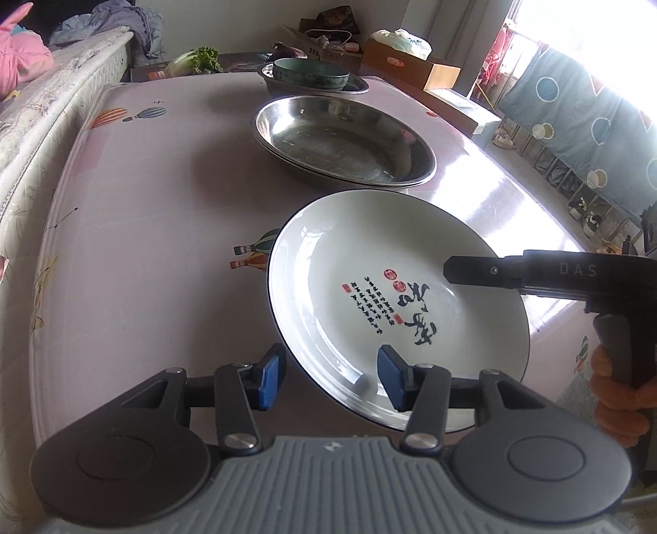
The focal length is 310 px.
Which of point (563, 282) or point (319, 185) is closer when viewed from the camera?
point (563, 282)

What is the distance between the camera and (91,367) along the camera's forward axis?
0.13 meters

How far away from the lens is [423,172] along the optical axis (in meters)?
0.29

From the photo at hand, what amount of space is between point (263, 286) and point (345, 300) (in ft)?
0.18

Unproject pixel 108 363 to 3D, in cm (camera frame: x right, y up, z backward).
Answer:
(-13.0, -4.9, -13.9)

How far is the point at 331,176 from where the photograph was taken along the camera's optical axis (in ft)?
0.76

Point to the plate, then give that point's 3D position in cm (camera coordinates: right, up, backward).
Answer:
(393, 304), at (4.1, -1.6, -19.9)

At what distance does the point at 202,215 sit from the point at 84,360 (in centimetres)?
14.2

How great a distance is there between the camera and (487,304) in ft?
0.64

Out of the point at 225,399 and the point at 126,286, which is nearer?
the point at 225,399

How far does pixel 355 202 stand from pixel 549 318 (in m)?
0.23

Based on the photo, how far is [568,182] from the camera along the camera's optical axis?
175.8cm

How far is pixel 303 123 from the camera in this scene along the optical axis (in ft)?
1.06

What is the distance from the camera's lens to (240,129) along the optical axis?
1.051 feet

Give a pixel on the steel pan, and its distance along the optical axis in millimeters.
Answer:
(345, 139), 338 millimeters

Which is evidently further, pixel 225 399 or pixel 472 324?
pixel 472 324

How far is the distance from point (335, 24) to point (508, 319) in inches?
76.47

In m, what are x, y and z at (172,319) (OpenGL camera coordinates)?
(-0.097, -0.024, -0.168)

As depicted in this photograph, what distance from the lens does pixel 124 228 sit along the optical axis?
199 mm

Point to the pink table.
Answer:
(155,229)
